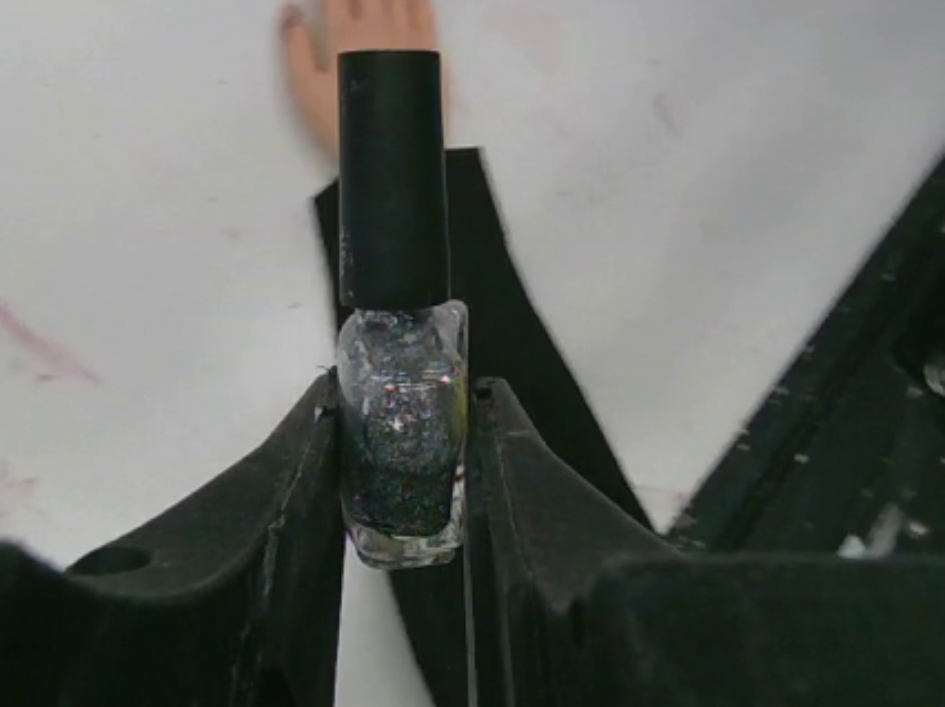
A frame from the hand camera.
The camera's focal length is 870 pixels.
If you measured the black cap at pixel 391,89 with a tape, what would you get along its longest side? 35 mm
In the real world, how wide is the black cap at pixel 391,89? 15 mm
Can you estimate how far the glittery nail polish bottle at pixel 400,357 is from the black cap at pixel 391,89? 37 mm
